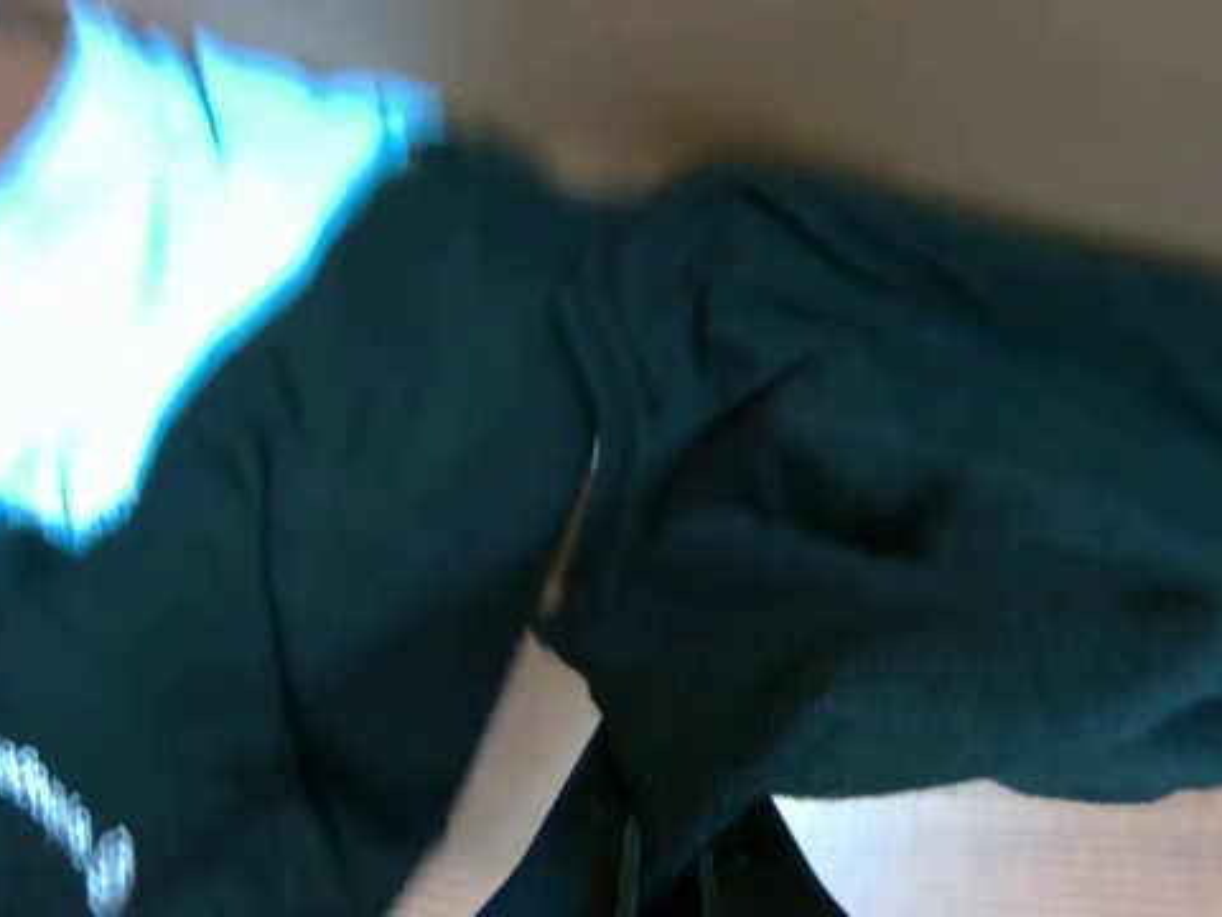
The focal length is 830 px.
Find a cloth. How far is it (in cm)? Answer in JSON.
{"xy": [171, 189], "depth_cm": 44.2}
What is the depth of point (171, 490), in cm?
39.7
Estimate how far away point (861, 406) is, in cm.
39.7
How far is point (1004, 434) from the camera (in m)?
0.40
